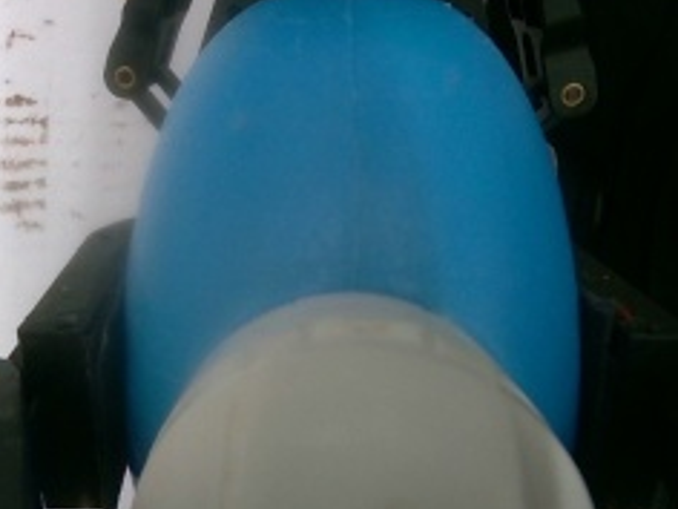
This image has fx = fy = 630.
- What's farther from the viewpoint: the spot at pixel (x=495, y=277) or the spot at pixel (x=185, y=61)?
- the spot at pixel (x=185, y=61)
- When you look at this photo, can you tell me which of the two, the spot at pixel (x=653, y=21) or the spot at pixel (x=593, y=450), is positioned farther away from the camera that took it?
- the spot at pixel (x=653, y=21)
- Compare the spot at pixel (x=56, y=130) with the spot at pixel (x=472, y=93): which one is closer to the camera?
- the spot at pixel (x=472, y=93)
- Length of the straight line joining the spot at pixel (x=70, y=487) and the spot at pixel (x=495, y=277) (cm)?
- 5.5 cm
